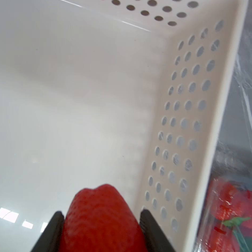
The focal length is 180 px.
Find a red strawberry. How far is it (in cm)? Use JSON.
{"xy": [101, 239], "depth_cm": 6.4}
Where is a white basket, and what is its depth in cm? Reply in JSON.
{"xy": [198, 72], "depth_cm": 14.2}
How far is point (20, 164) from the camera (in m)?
0.18
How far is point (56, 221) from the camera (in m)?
0.07
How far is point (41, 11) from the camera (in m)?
0.17
